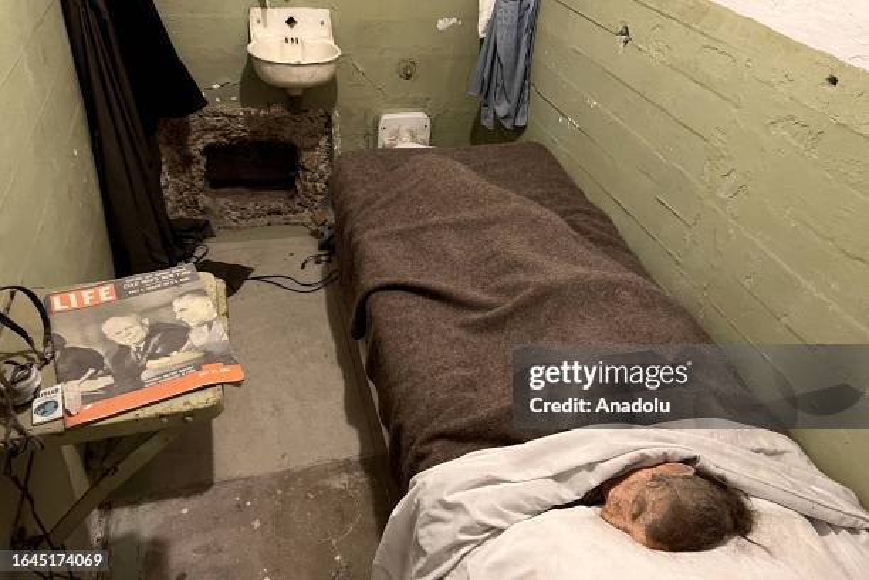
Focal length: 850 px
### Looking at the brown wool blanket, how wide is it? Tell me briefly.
The width of the brown wool blanket is 0.64 m.

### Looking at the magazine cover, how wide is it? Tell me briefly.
The width of the magazine cover is 0.28 m.

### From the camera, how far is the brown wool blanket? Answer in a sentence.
Relative to the camera, the brown wool blanket sits at a depth of 1.79 m.

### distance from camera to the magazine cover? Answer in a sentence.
The distance from the camera to the magazine cover is 1.39 m.

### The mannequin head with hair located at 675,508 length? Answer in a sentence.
The real-world length of the mannequin head with hair located at 675,508 comes to approximately 0.23 m.

